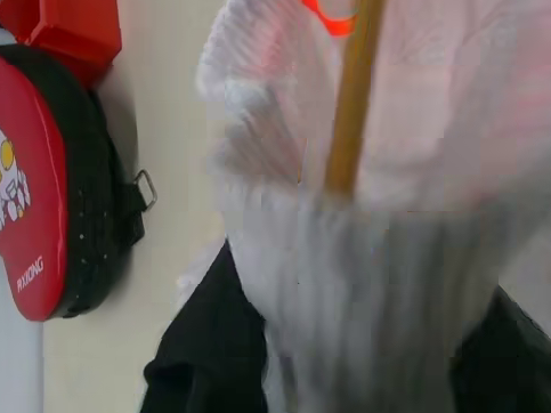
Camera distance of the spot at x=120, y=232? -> Somewhere near 39.0 cm.
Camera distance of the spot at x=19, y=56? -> Somewhere near 35.4 cm.
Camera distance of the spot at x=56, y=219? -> Somewhere near 34.6 cm.
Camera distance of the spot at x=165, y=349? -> Somewhere near 6.0 cm.
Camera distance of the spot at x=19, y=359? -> Somewhere near 51.9 cm.
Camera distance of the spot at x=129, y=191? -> Somewhere near 39.5 cm.
